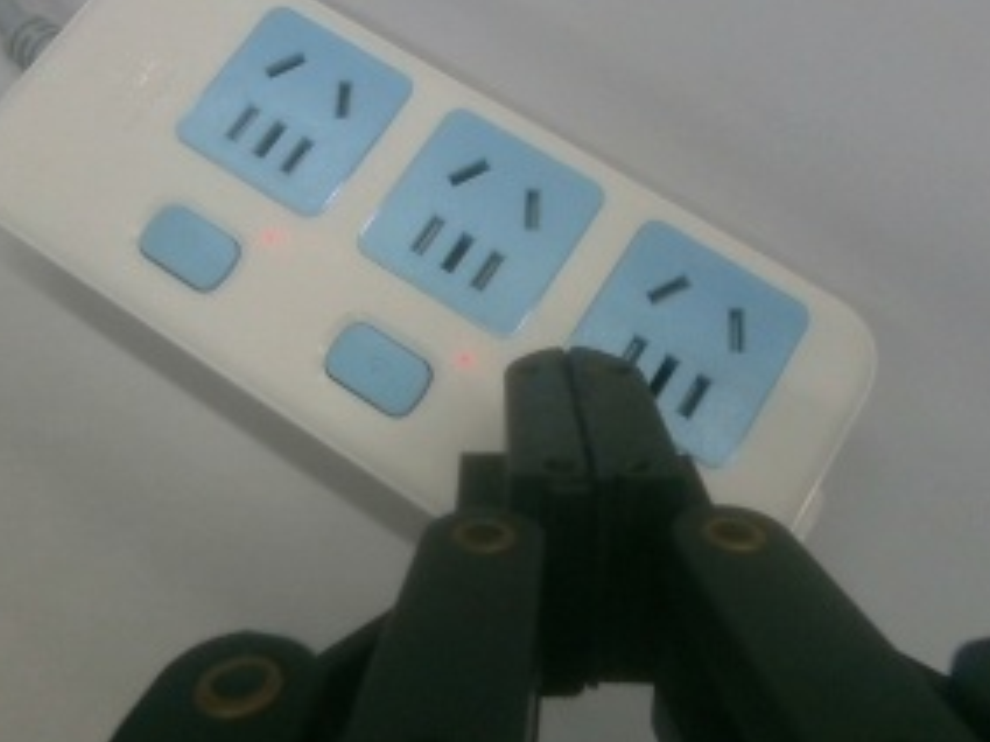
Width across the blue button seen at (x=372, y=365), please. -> 1.0 centimetres
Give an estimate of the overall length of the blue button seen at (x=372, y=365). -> 1.8 centimetres
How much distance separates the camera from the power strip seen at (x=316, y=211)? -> 13.8 centimetres
